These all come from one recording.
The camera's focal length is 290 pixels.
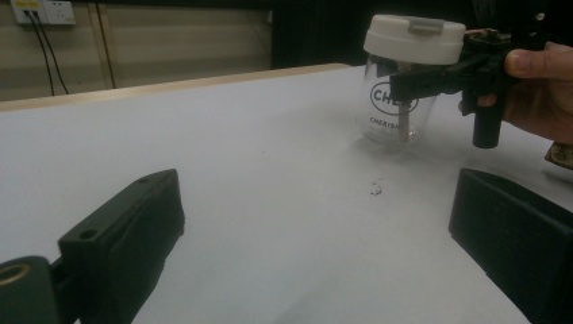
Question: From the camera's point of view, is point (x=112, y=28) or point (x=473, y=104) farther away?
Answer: Point (x=112, y=28)

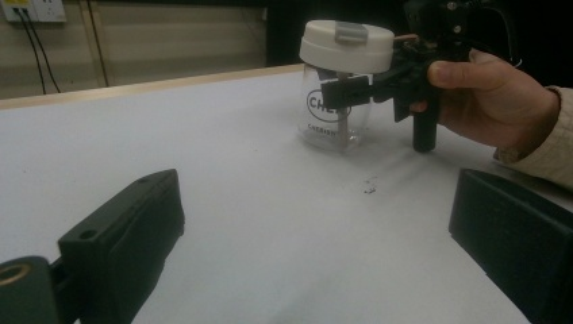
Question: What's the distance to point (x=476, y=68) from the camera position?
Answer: 22.8 cm

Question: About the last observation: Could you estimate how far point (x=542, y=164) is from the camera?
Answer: 25.5 cm

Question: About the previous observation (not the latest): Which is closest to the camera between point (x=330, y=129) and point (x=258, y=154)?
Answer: Point (x=258, y=154)

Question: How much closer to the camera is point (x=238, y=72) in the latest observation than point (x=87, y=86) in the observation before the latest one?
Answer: 69.1 cm

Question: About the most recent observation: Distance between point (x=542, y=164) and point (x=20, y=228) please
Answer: 40.1 cm

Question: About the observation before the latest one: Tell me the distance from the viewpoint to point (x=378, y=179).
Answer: 27.3 cm

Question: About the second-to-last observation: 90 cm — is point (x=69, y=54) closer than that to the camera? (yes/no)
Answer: No

